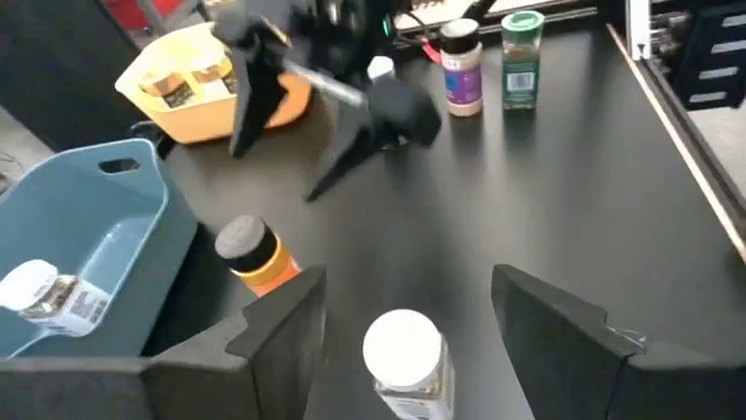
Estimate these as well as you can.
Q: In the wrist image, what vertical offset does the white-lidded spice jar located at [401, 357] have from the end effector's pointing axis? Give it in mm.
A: 94 mm down
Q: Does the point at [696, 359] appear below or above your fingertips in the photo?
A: below
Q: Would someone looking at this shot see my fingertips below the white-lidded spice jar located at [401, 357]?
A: no
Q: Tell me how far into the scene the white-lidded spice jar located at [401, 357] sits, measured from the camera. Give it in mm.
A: 214 mm
